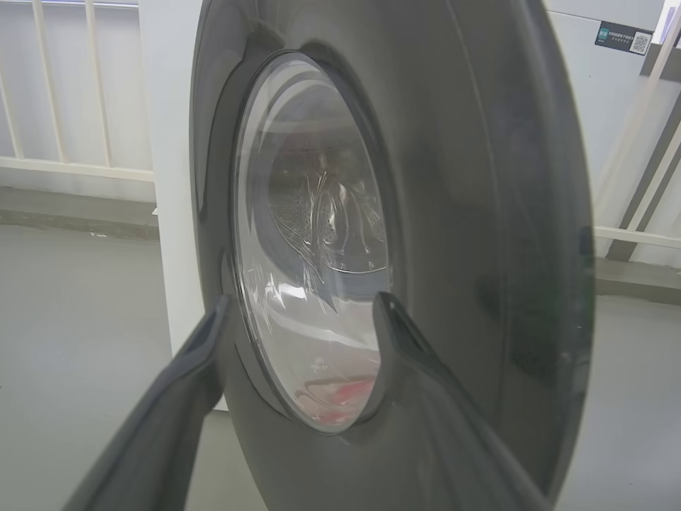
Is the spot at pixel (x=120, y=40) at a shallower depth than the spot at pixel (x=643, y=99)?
yep
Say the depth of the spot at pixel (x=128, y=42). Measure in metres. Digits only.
1.021
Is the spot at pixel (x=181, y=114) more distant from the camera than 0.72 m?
nope
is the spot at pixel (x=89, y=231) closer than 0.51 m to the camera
nope
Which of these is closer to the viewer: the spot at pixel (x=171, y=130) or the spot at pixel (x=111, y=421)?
spot at pixel (x=171, y=130)
